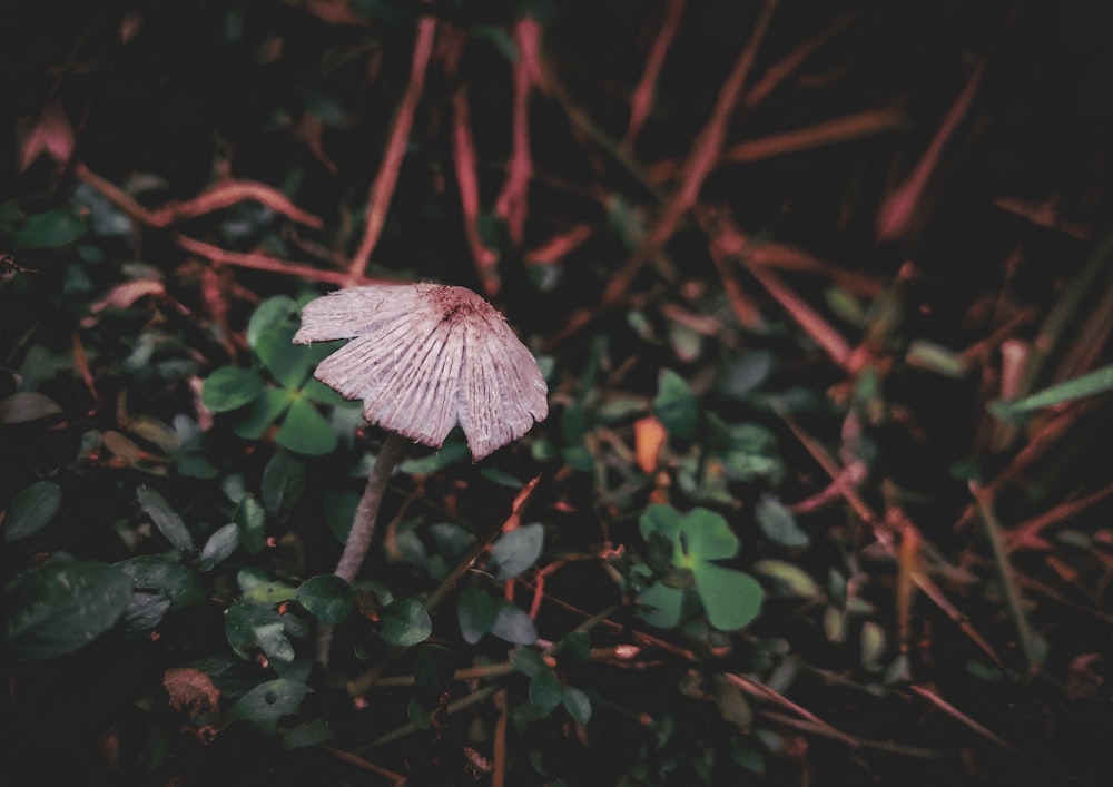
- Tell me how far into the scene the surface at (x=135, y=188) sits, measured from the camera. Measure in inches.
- 5.3 inches.
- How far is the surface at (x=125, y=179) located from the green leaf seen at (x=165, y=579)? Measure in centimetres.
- 8.4 centimetres.
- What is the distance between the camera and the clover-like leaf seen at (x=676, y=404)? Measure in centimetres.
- 12.9 centimetres.
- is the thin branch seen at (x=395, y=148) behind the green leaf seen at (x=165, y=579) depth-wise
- Yes.
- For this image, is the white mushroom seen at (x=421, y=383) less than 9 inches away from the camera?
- Yes.
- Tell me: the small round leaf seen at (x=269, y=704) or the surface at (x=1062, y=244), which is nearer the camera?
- The small round leaf seen at (x=269, y=704).
